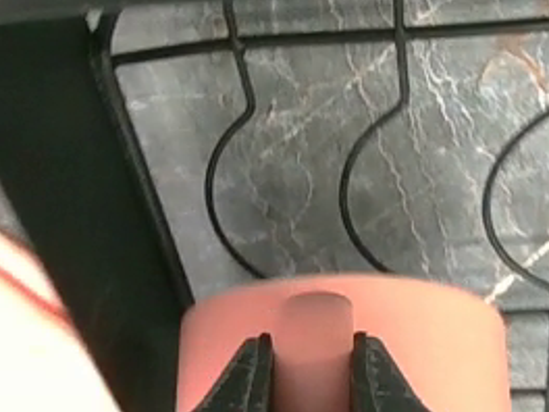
Question: In this picture, how far from the camera is pixel [77, 246]?
Answer: About 0.175 m from the camera.

Question: Which object has the greater depth, pixel [537, 304] or pixel [421, 73]?
Answer: Pixel [537, 304] sits farther back.

Question: Judging from the image, how far is pixel [77, 246] from pixel [50, 348]?
Answer: Close to 0.118 m.

Question: need distance pixel [421, 73] to pixel [512, 250]
Answer: Looks like 0.067 m.

Question: Does the gap between the lens and pixel [50, 348] exceed 0.6 m?
Answer: no

Question: What's the camera depth reading for pixel [19, 63]?
Answer: The camera is 0.152 m from pixel [19, 63].

Question: I'd like the distance from the camera to pixel [512, 250].
Answer: Estimated at 0.237 m.

